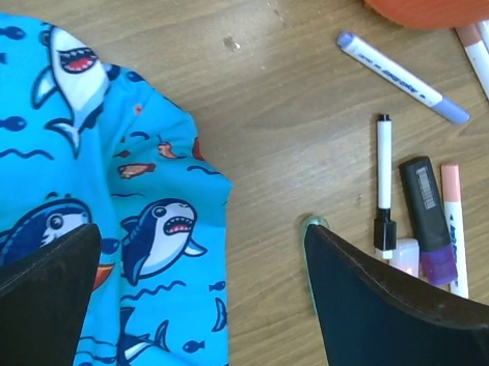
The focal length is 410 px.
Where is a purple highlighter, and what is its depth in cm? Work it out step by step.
Position in the image: (422, 195)
Edge pixels: (412, 224), (445, 217)
Size in the image = sqrt((445 - 412)**2 + (224 - 217)**2) = 34 px
True size ~ 2.6 cm
Distance = focal length * true size / size in the image = 410 * 2.6 / 34 = 31.4 cm
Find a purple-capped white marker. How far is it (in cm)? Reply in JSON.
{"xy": [351, 43], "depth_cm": 28.0}
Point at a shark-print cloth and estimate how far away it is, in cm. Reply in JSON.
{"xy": [21, 140], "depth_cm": 22.6}
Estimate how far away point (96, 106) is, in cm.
21.6
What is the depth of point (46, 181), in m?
0.229
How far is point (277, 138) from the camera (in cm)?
29.2
